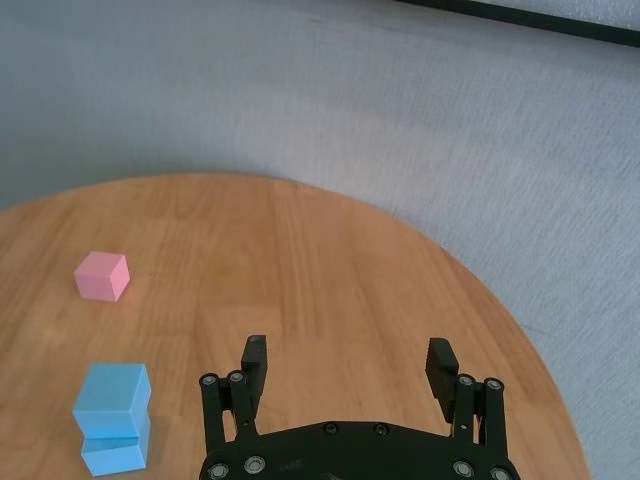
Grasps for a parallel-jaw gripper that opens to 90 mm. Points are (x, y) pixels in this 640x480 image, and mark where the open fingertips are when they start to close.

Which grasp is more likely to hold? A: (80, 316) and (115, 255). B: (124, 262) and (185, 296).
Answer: A

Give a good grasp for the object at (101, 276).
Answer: [[64, 285], [133, 299]]

